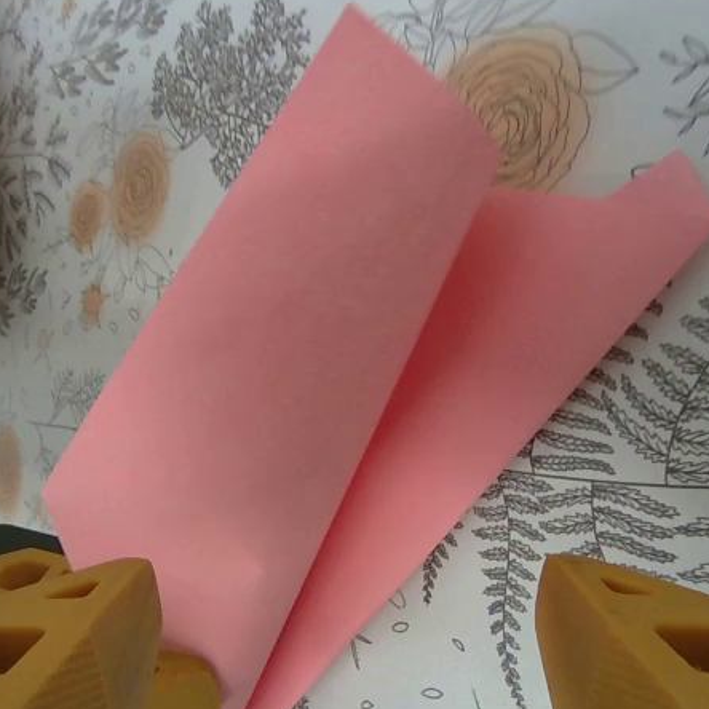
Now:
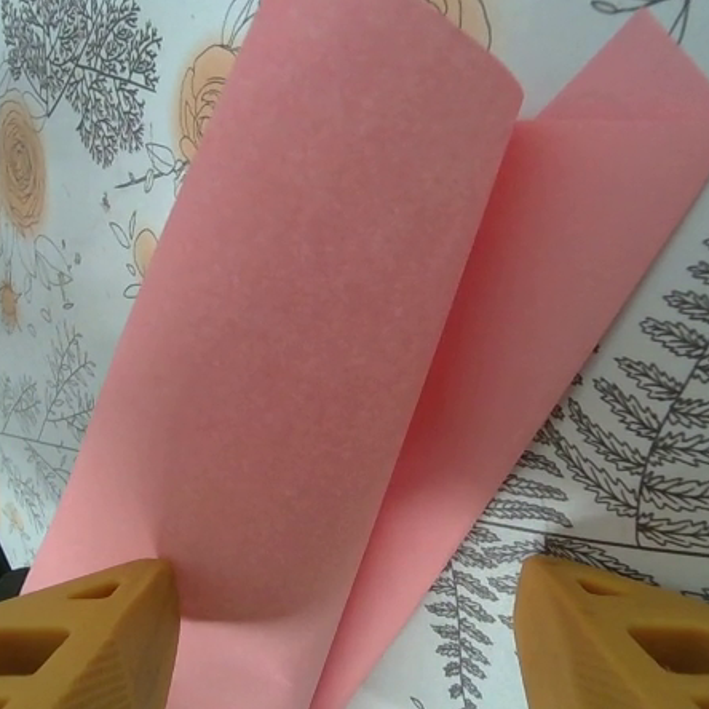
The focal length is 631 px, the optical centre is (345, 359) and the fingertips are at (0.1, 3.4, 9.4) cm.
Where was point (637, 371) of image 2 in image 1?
[676, 353]
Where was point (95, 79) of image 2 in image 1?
[239, 124]
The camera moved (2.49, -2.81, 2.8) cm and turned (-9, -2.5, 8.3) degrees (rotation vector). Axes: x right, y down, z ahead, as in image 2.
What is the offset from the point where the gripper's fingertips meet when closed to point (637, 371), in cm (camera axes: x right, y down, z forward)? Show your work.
Same point in image 1: (676, 353)
Lens distortion: small
Corrected for the turn = (676, 353) rotated by (9, 2.5, -8.3) degrees = (707, 199)
Shift in y = 199 - 371 = -172 px
Pixels from centre = 199 - 359 = -160 px
Depth = (focal length * move down - pixels from centre * move ahead) / shift = (631 * (-2.81) - (-160) * 2.8) / (-172) = (-1773.11 - (-448)) / (-172) = -1325.11 / (-172) = 7.7 cm
Right of the camera = (x - centre x) * depth / focal length = (637 - 345) * 7.7 / 631 = 3.6 cm
Down from the camera = (y - centre y) * depth / focal length = (371 - 359) * 7.7 / 631 = 0.1 cm
Offset = (right, down, depth) - fingertips = (3.6, 0.1, 7.7) - (0.1, 3.4, 9.4) = (3.5, -3.3, -1.7) cm
Between the fingers? no
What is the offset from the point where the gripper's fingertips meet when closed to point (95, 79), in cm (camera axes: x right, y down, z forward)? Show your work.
Same point in image 1: (239, 124)
Lens distortion: small
Corrected for the turn = (239, 124) rotated by (9, 2.5, -8.3) degrees = (218, 23)
Shift in x = 218 - 95 = 123 px
Pixels from centre = 218 - 345 = -127 px
Depth = (focal length * move right - pixels from centre * move ahead) / shift = (631 * 2.49 - (-127) * 2.8) / 123 = (1571.19 - (-355.6)) / 123 = 1926.79 / 123 = 15.7 cm
Right of the camera ≈ -6.3 cm
Down from the camera ≈ -7.1 cm
Offset = (right, down, depth) - fingertips = (-6.3, -7.1, 15.7) - (0.1, 3.4, 9.4) = (-6.4, -10.5, 6.3) cm
Between the fingers? no
